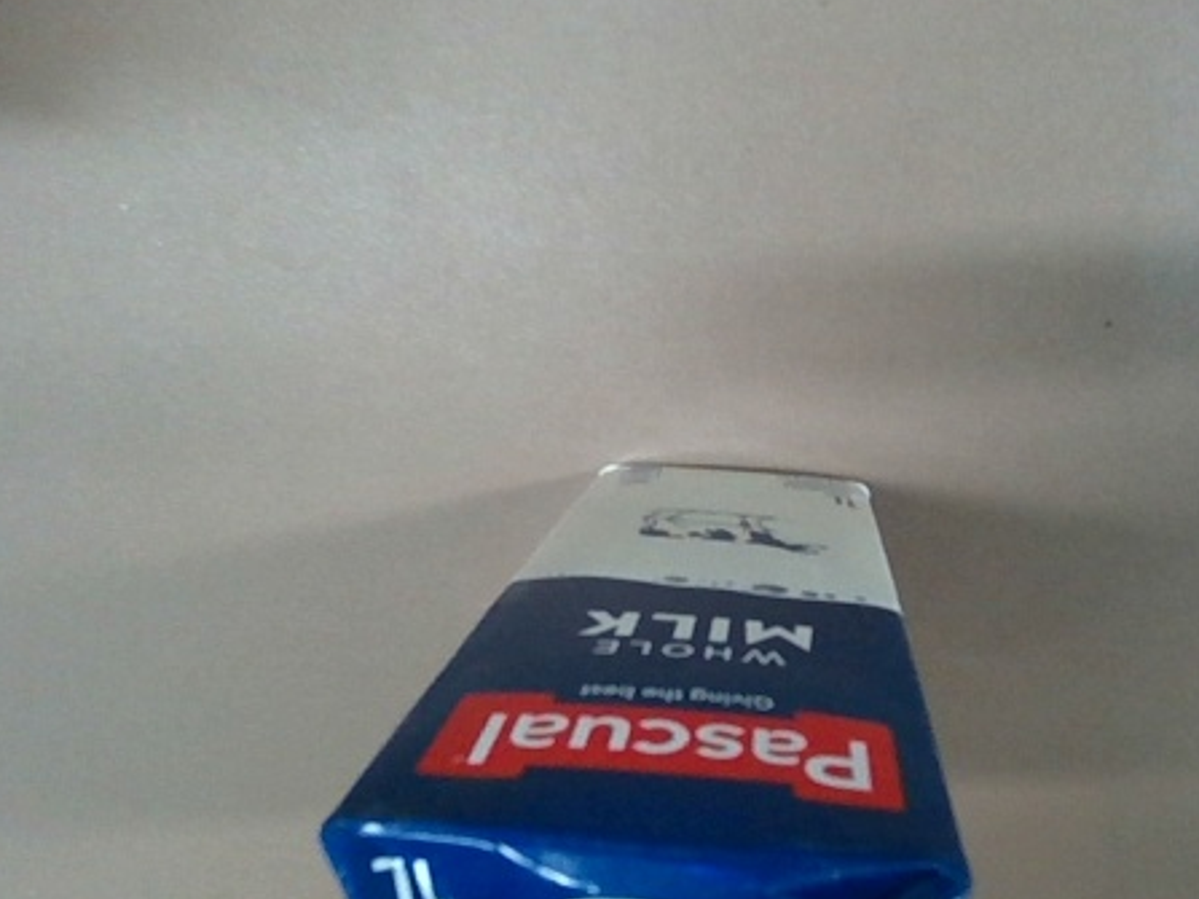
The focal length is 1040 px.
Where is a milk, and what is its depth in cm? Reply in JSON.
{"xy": [663, 704], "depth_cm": 13.7}
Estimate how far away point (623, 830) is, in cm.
10.8
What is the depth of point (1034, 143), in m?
0.269
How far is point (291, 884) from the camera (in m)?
0.334
